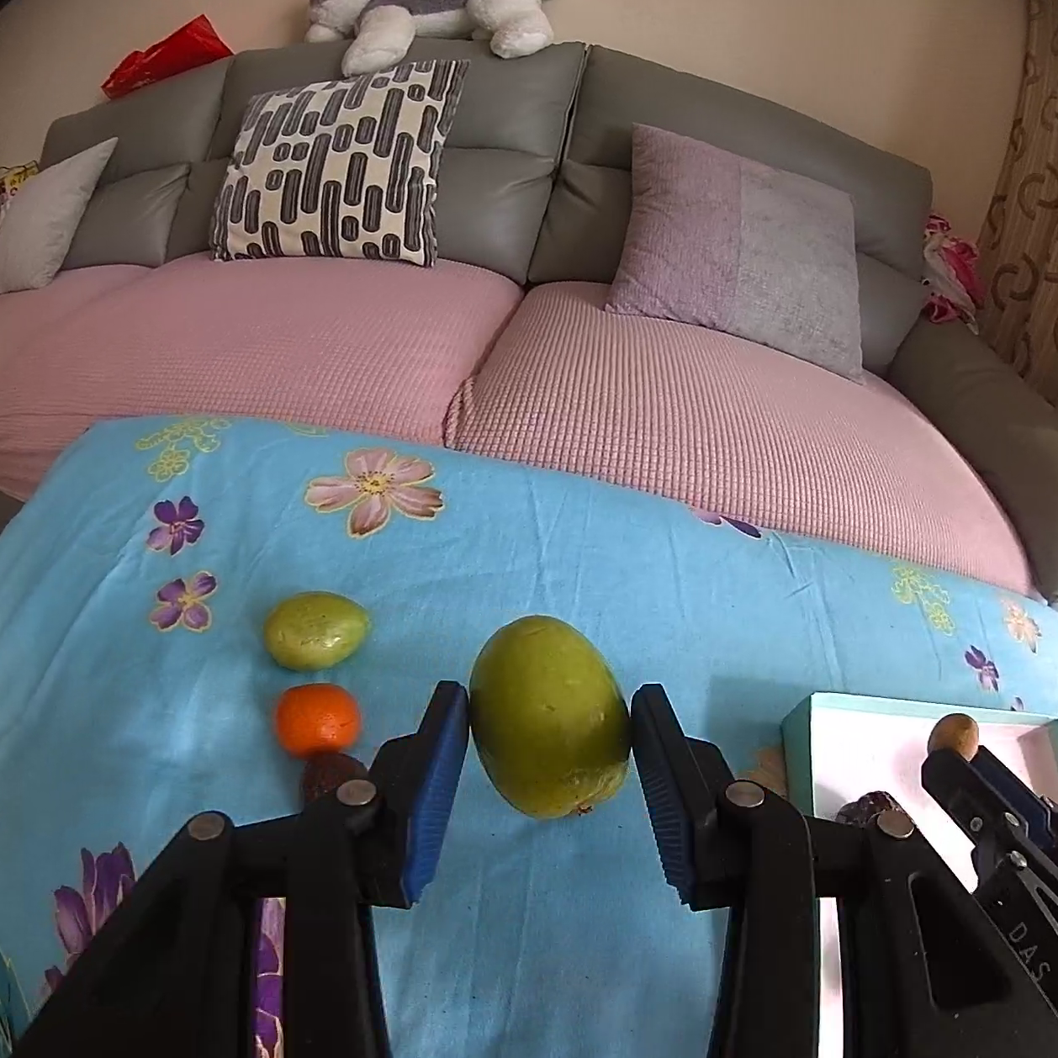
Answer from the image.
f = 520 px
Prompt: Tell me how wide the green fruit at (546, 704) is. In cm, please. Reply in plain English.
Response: To fit around the green fruit at (546, 704), the fingers should spread 3.6 centimeters.

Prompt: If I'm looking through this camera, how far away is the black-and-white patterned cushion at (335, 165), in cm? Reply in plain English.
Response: The distance between the lens and the black-and-white patterned cushion at (335, 165) is 54.8 centimeters.

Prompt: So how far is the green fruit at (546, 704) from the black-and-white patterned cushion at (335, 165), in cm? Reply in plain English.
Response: The distance separating the green fruit at (546, 704) and the black-and-white patterned cushion at (335, 165) is roughly 81.0 centimeters.

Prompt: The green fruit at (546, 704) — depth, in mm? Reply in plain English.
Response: From the lens, the green fruit at (546, 704) is about 112 millimeters away.

